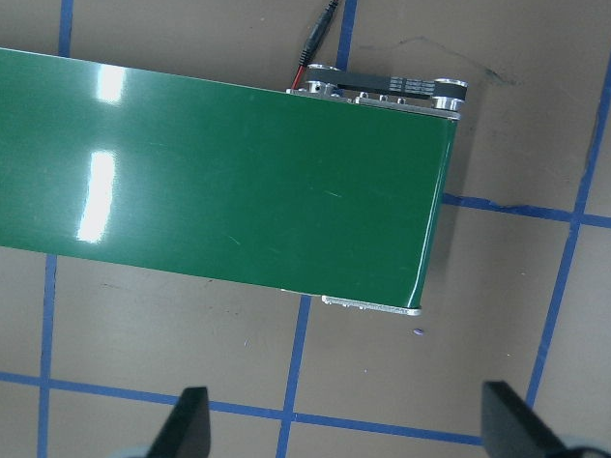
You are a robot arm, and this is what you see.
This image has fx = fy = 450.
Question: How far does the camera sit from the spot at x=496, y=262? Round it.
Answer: approximately 42 cm

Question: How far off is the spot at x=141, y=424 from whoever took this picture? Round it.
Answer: approximately 46 cm

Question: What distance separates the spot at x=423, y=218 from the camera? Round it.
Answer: approximately 34 cm

